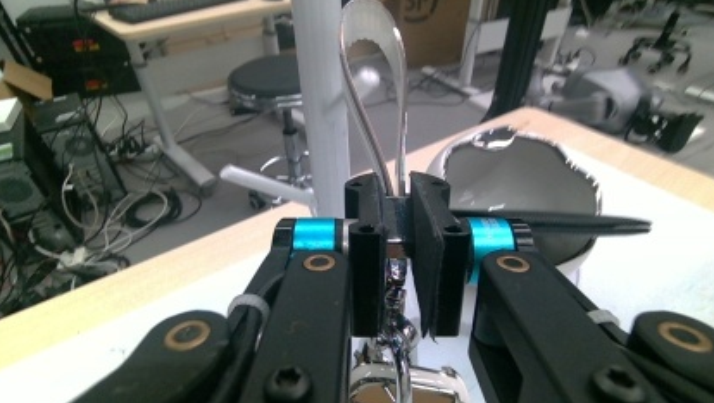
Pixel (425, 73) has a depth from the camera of 2.497 metres.
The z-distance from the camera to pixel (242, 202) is 1.451 metres.
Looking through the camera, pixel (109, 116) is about 1.951 metres away.
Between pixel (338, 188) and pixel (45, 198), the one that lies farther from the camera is pixel (45, 198).
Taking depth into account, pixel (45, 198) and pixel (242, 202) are 0.595 metres apart.
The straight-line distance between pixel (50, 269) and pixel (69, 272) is 0.067 metres.
